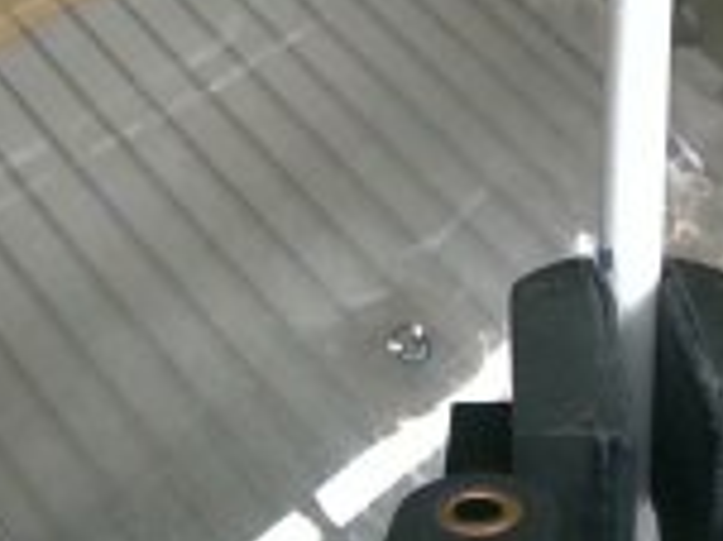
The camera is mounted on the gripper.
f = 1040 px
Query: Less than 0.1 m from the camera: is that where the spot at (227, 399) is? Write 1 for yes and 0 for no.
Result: 0
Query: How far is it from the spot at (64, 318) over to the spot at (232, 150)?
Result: 0.047 m.
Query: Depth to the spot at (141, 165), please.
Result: 0.222 m.
